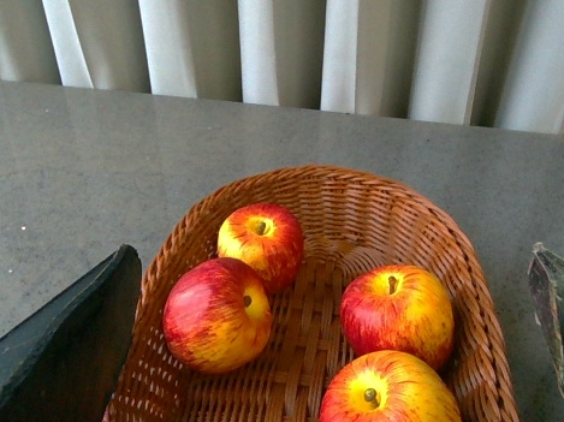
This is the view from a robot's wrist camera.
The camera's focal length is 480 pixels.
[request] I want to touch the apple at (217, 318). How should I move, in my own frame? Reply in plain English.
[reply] The fingertips will meet the apple at (217, 318) after a gripper-frame move of 5.1 cm to the left, 16.0 cm down and 12.7 cm forward.
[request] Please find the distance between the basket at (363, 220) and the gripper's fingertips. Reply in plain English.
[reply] The gap from the gripper tips to the basket at (363, 220) is around 34.9 cm.
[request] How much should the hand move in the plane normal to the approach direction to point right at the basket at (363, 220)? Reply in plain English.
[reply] In gripper coordinates, pointing the fingers straight at the basket at (363, 220) calls for a shift of 6.3 cm to the right and 20.0 cm down.
